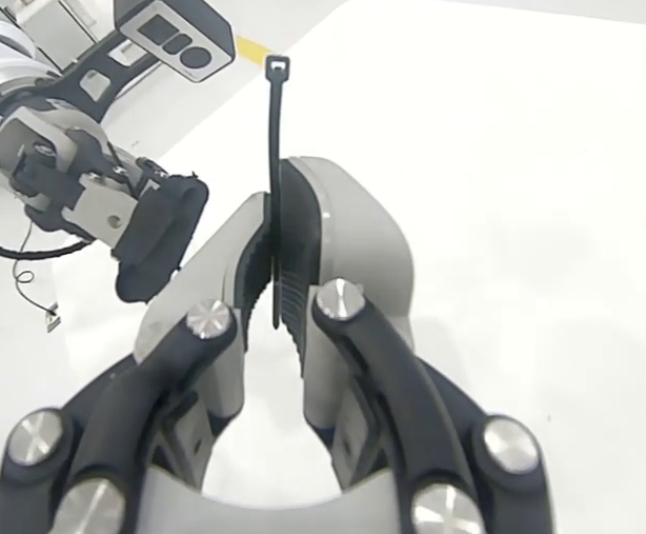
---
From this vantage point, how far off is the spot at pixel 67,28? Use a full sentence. The spot at pixel 67,28 has a depth from the camera of 2634 millimeters.
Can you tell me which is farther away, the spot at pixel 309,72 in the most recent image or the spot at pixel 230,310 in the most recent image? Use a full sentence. Of the two, the spot at pixel 309,72 in the most recent image and the spot at pixel 230,310 in the most recent image, the farther is the spot at pixel 309,72 in the most recent image.
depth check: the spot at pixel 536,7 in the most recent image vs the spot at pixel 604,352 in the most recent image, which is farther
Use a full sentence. Between the spot at pixel 536,7 in the most recent image and the spot at pixel 604,352 in the most recent image, the more distant from the lens is the spot at pixel 536,7 in the most recent image.
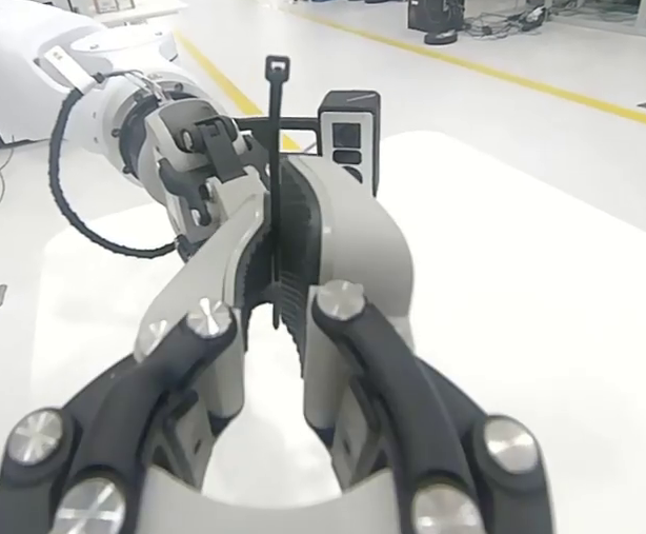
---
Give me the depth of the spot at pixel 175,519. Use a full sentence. In camera coordinates, the spot at pixel 175,519 has a depth of 62 millimeters.
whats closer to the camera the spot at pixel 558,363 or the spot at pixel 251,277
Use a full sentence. Looking at the spot at pixel 558,363 and the spot at pixel 251,277, the camera sits closer to the spot at pixel 251,277.
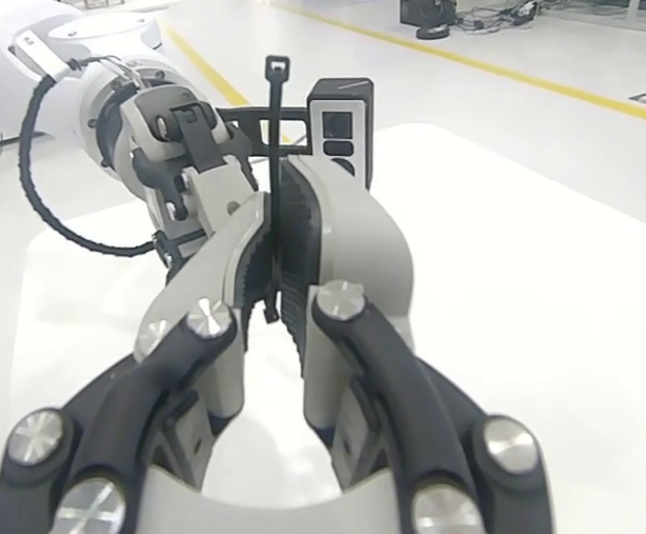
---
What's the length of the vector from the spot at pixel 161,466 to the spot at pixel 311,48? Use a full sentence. The distance of the spot at pixel 161,466 from the spot at pixel 311,48 is about 3704 millimeters.
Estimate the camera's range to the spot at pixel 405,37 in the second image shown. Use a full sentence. The spot at pixel 405,37 in the second image shown is at a depth of 3508 millimeters.
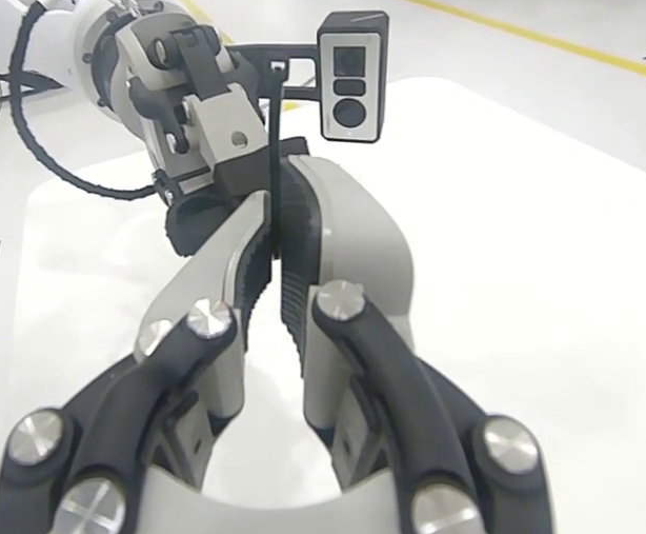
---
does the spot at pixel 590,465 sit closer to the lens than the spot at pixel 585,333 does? Yes
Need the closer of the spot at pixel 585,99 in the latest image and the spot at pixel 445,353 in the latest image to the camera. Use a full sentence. Comparing the spot at pixel 585,99 in the latest image with the spot at pixel 445,353 in the latest image, the nearer to the camera is the spot at pixel 445,353 in the latest image.
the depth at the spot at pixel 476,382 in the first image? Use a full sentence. Measured from the camera, the spot at pixel 476,382 in the first image is 313 millimeters away.
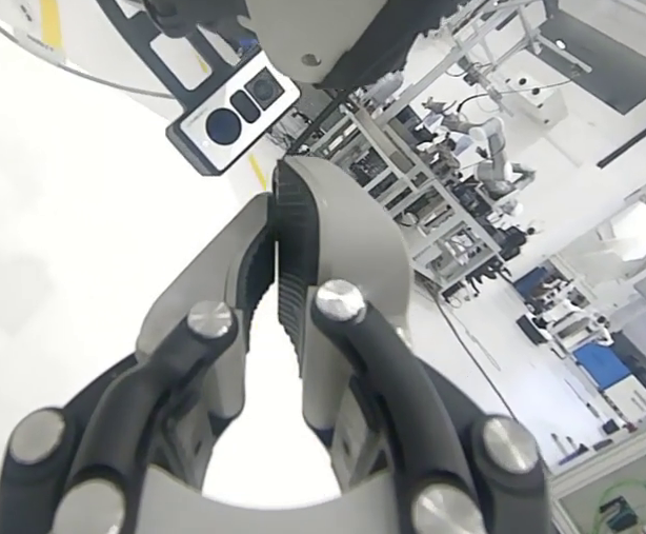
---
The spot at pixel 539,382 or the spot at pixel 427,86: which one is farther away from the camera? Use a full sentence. Comparing how far the spot at pixel 539,382 and the spot at pixel 427,86 are from the camera, the farther is the spot at pixel 539,382.
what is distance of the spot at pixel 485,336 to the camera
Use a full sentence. Along the camera's viewing axis, the spot at pixel 485,336 is 5163 millimeters out.
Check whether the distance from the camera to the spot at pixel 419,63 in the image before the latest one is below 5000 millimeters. Yes
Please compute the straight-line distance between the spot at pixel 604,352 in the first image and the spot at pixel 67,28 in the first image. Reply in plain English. Straight-line distance, the spot at pixel 604,352 in the first image to the spot at pixel 67,28 in the first image: 3348 millimeters.
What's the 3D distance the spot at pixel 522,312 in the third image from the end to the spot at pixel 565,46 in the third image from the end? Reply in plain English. Straight-line distance, the spot at pixel 522,312 in the third image from the end to the spot at pixel 565,46 in the third image from the end: 3214 millimeters.
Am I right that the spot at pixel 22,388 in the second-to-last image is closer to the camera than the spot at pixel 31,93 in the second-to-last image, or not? Yes
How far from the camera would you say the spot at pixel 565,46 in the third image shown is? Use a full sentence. The range from the camera to the spot at pixel 565,46 in the third image shown is 2945 millimeters.
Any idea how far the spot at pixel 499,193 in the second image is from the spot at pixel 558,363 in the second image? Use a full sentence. The straight-line distance between the spot at pixel 499,193 in the second image and the spot at pixel 558,363 in the second image is 250 millimeters.
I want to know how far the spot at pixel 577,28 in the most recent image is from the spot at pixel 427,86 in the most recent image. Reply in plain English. Straight-line distance, the spot at pixel 577,28 in the most recent image to the spot at pixel 427,86 in the most recent image: 3792 millimeters.
